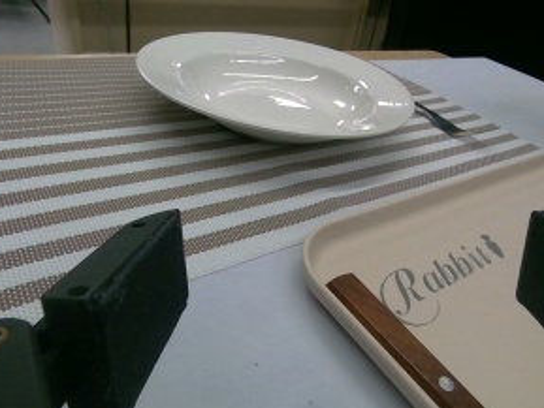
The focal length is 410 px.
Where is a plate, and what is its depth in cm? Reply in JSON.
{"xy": [287, 89], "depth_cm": 37.2}
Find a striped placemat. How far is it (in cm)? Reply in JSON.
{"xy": [57, 151], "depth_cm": 24.2}
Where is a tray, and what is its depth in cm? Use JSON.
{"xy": [452, 226], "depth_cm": 25.1}
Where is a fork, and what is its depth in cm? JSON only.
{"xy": [450, 128], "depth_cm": 39.2}
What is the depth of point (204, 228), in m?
0.21
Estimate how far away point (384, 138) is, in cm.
34.4
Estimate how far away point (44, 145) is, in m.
0.24
